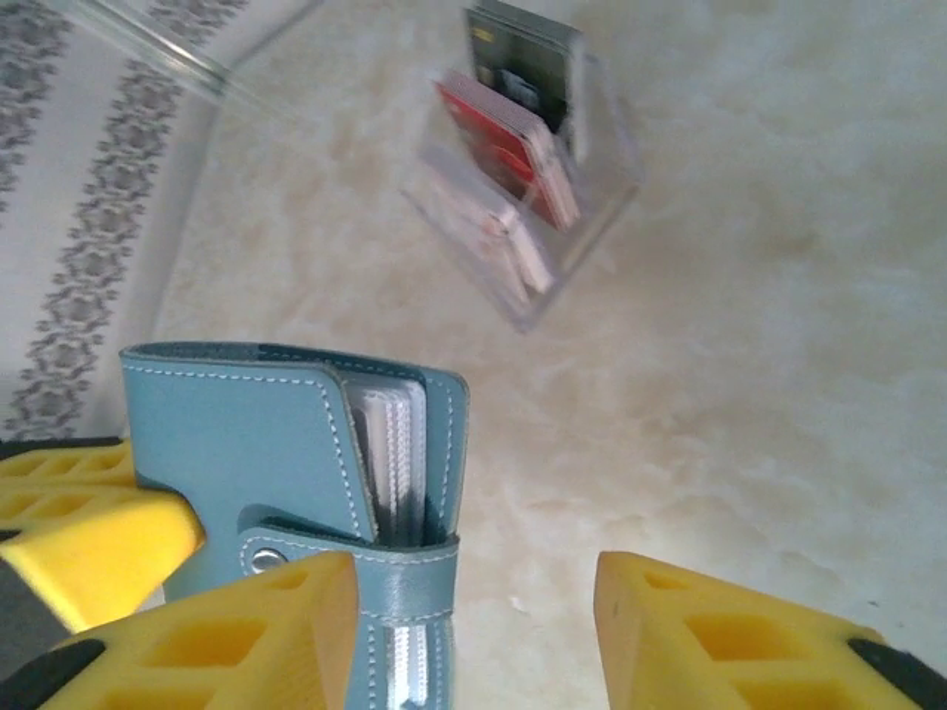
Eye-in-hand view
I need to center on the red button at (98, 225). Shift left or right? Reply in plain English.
No red button in view, so I can't say.
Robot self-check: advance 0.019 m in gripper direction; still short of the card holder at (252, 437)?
yes
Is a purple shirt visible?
no
